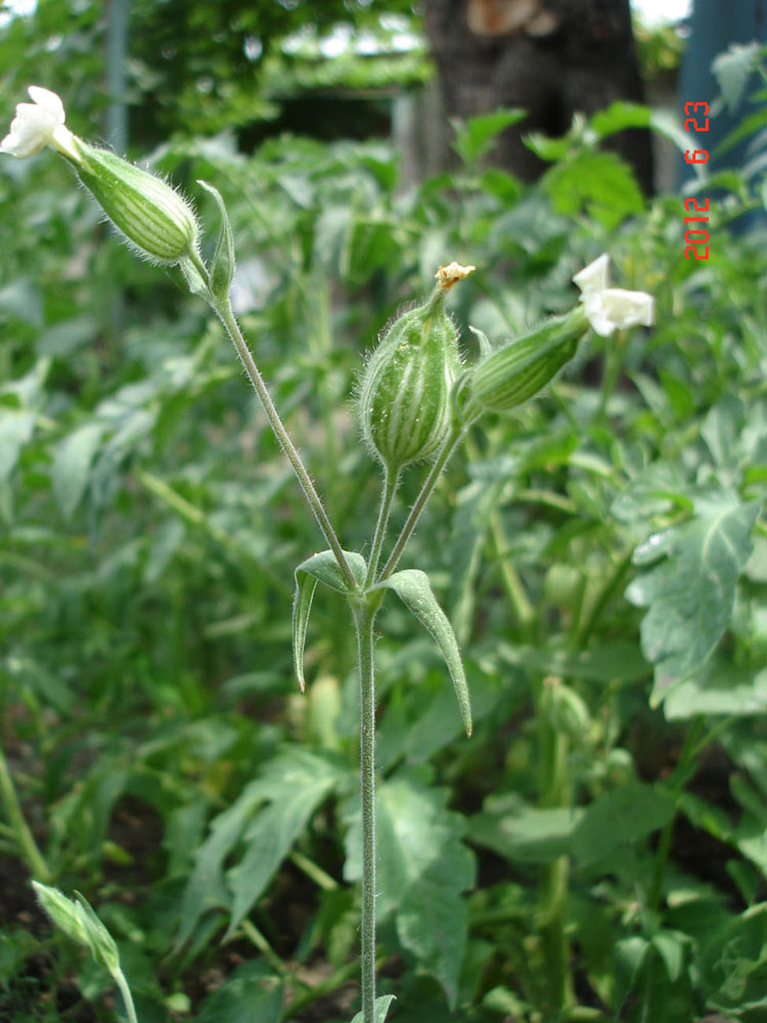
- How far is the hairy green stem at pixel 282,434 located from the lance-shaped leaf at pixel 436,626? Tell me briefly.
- ~0.034 m
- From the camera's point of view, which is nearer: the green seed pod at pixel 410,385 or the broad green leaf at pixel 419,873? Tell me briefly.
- Pretty sure it's the green seed pod.
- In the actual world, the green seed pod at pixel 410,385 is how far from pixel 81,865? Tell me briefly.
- They're about 0.158 m apart.
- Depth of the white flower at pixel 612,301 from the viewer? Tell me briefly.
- 0.177 m or so.
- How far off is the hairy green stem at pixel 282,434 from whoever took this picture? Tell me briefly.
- Roughly 0.184 m.
